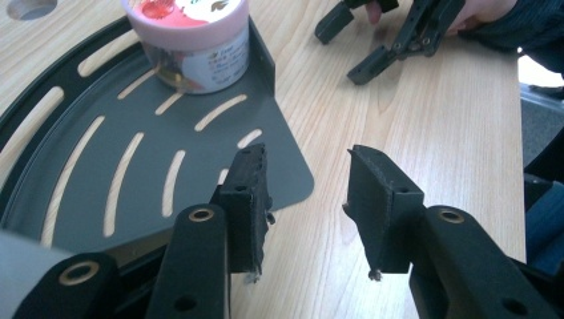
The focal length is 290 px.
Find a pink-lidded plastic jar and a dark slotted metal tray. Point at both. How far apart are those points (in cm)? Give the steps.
Pink-lidded plastic jar: at (193, 31), depth ≈ 20.5 cm
Dark slotted metal tray: at (112, 146), depth ≈ 23.4 cm
Difference in the image plane ≈ 11.1 cm
Depth difference = 23.4 − 20.5 = 2.9 cm
Distance = √(difference in the image plane² + depth difference²) = √(11.1² + 2.9²) = 11.5 cm
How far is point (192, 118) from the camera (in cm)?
25.1
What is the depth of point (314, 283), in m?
0.192
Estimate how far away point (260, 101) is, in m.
0.263
